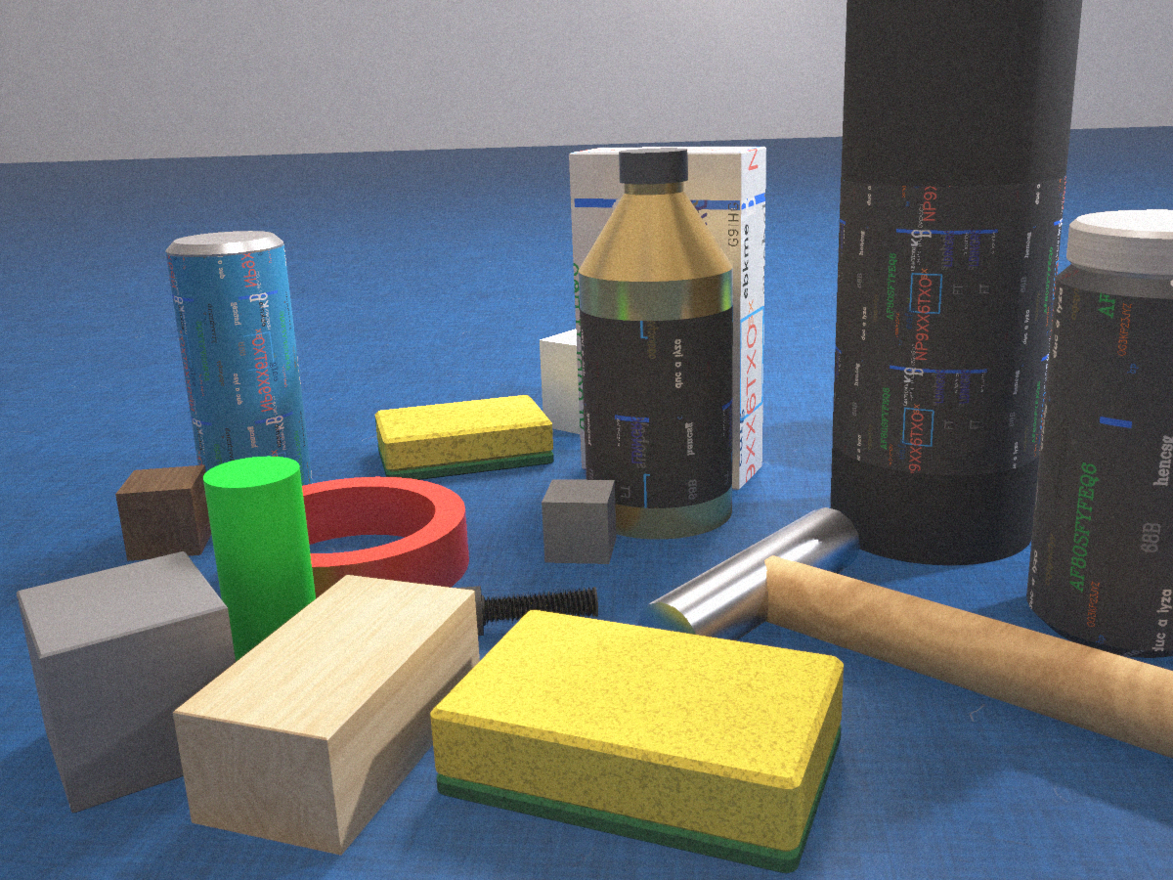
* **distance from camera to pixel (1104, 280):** 36.1 cm
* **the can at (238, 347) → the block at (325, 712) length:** 25.4 cm
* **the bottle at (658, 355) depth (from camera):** 47.7 cm
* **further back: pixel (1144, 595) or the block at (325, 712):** Pixel (1144, 595)
